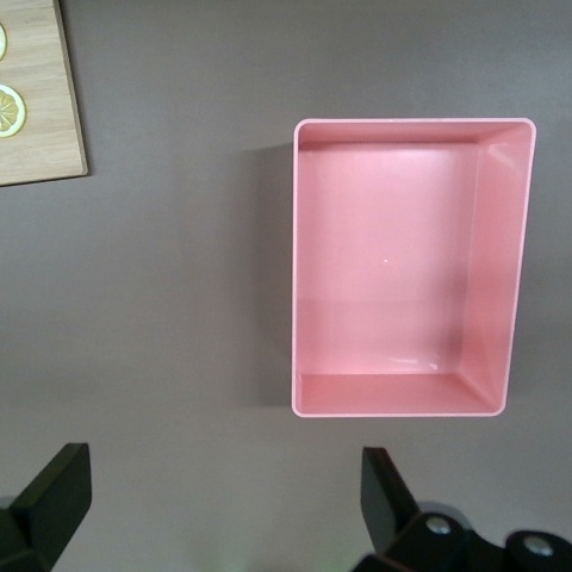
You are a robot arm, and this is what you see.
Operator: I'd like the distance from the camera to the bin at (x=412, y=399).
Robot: 54.5 cm.
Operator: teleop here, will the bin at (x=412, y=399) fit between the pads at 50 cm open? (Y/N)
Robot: Y.
